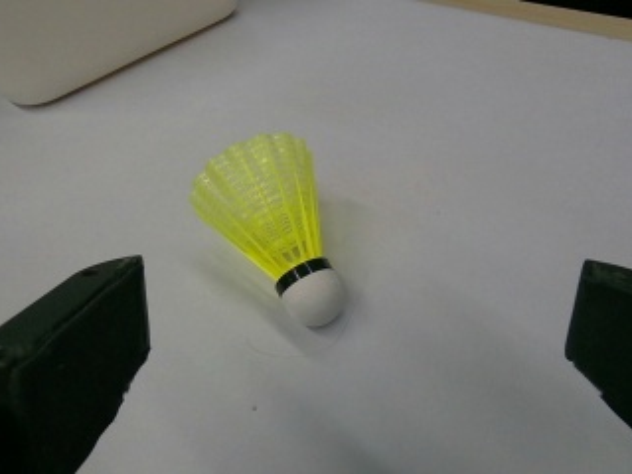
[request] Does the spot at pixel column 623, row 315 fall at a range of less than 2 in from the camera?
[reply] nope
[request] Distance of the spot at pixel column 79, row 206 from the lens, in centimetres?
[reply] 26.2 cm
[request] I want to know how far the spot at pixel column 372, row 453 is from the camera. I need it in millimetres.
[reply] 150 mm
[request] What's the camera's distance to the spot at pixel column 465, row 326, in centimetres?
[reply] 17.7 cm
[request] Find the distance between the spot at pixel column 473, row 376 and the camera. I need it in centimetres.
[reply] 16.3 cm
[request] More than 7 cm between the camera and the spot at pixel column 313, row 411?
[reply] yep
